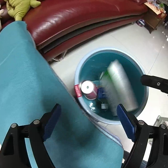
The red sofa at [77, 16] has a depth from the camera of 14.8 inches.
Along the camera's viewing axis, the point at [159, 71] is 30.6 inches out.
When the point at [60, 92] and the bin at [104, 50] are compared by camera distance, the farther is the bin at [104, 50].
